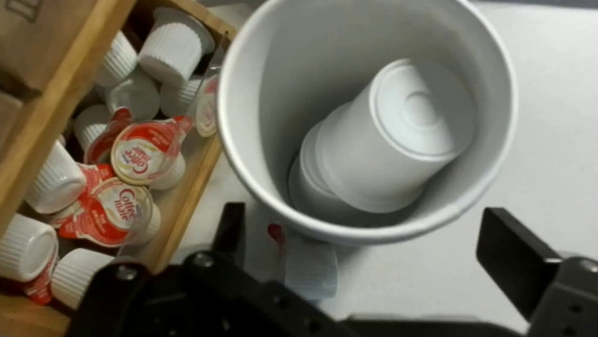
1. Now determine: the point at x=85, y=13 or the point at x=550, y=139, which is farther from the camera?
the point at x=550, y=139
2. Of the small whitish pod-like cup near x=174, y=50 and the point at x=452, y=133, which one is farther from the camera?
the small whitish pod-like cup near x=174, y=50
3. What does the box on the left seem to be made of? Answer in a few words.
Light brown wood
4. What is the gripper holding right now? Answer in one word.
Nothing
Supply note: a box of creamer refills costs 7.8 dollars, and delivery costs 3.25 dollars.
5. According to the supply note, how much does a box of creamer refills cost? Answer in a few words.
7.8 dollars
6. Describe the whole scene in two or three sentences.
A round white container with white cup-shaped items inside stands on a pale surface, between the open black jaws of a gripper. To the left is a wooden box holding many small white creamer cups, some with red Coffee-mate lids. Another small cup lies on the surface just below the round container.
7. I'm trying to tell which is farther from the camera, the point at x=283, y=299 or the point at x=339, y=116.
the point at x=339, y=116
